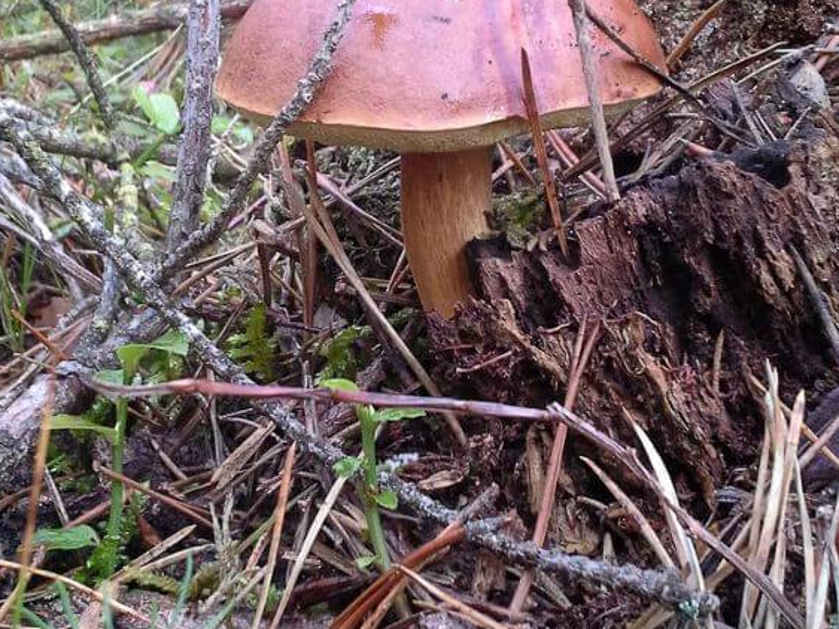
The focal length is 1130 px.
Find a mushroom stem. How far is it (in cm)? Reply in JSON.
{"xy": [444, 221], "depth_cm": 25.2}
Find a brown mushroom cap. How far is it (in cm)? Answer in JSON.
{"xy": [435, 42], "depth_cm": 21.2}
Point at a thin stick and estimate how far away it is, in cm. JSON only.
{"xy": [271, 130], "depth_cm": 20.8}
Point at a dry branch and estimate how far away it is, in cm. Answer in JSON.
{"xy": [291, 425], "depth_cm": 20.9}
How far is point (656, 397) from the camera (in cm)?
21.8
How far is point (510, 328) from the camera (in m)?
0.23
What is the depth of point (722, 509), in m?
0.21
